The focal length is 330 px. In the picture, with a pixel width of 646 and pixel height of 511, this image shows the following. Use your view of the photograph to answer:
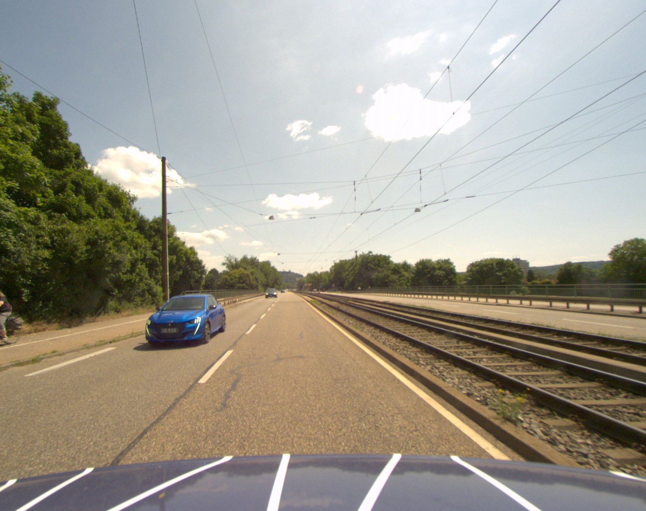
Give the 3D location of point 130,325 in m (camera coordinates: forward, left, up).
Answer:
(14.27, 9.14, -3.28)

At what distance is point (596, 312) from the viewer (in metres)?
19.2

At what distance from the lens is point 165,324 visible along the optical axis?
847 cm

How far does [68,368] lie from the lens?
22.0ft

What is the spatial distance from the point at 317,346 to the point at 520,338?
20.4ft

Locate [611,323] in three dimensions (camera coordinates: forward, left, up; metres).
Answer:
(15.31, -12.16, -3.01)

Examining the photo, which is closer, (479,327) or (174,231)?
(479,327)

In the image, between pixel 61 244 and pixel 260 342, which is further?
pixel 61 244

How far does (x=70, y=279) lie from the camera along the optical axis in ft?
43.7

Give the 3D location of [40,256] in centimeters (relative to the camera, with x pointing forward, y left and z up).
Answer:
(1091, 1032, 0)

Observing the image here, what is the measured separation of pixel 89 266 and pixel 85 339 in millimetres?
5294

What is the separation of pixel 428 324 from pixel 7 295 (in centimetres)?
1575

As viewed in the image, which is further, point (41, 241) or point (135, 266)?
point (135, 266)

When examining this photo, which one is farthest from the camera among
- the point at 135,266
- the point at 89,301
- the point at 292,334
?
the point at 135,266

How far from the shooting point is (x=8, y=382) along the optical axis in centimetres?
561

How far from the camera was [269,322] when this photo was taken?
15.4 meters

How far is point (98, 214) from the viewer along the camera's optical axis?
681 inches

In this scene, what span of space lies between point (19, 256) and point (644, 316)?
85.0 ft

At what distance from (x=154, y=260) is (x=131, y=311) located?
221 inches

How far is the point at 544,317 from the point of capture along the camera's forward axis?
1755cm

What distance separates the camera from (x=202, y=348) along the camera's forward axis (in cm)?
892

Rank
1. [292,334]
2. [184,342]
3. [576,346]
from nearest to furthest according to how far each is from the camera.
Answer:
1. [184,342]
2. [576,346]
3. [292,334]

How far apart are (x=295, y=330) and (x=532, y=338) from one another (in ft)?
24.4
